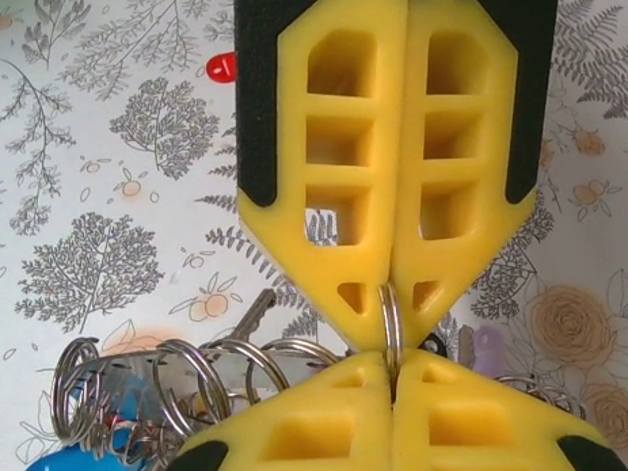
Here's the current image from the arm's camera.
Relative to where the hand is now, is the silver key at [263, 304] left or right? Left.
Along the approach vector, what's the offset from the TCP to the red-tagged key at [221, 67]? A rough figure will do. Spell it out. Twenty-five centimetres.
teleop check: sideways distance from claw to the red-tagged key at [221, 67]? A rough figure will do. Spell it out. Ten centimetres to the left.
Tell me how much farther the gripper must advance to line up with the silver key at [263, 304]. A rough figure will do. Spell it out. Twelve centimetres.
